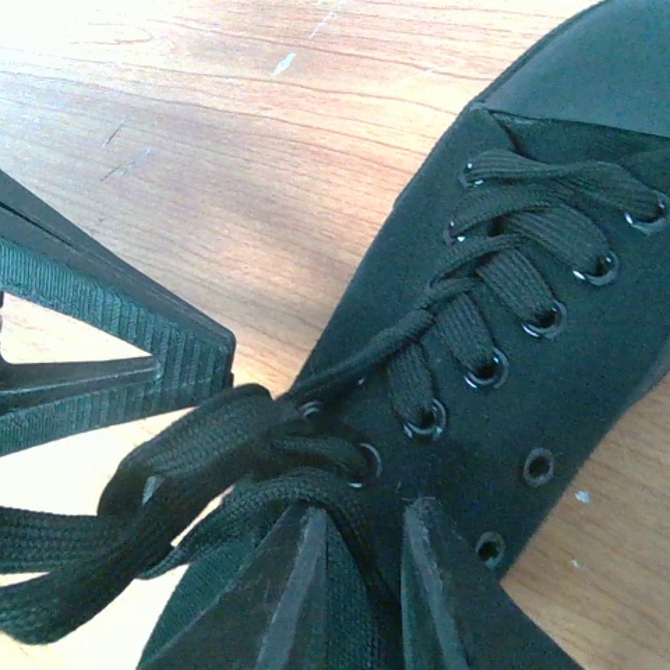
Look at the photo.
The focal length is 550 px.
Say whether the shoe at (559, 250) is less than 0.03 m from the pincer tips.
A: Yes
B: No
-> B
